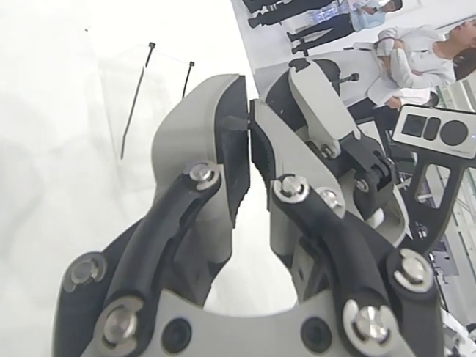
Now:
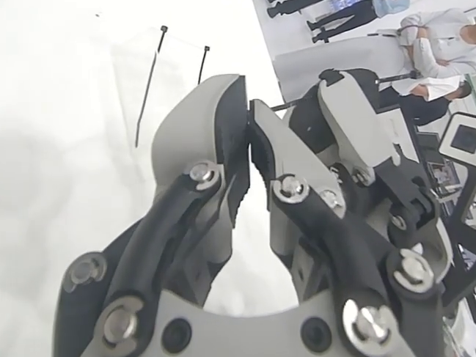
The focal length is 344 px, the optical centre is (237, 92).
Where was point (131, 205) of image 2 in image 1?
[118, 213]
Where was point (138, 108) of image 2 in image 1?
[124, 121]
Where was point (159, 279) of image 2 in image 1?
on the gripper
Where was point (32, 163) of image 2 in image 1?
[22, 169]
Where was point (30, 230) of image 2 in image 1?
[18, 235]
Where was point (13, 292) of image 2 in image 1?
[2, 295]
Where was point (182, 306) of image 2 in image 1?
on the gripper
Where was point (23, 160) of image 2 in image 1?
[13, 166]
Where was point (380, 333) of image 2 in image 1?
on the gripper
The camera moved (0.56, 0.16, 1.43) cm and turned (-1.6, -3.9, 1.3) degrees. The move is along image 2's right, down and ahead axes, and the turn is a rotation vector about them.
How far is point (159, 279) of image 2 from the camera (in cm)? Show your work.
Same point in image 1: it moves with the camera, so can't triangulate
Depth by eye ≈ 6.9 cm
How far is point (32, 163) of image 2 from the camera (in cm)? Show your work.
Same point in image 1: (22, 169)
Lens distortion: small
Corrected for the turn = (22, 169) rotated by (1.6, 3.9, -1.3) degrees = (56, 161)
Disparity in x = 56 - 32 = 24 px
Pixels from centre = 56 - 237 = -181 px
Depth = (focal length · move right - pixels from centre · move ahead) / disparity = (344 · 0.56 - (-181) · 1.43) / 24 = (192.64 - (-258.83)) / 24 = 451.47 / 24 = 18.8 cm
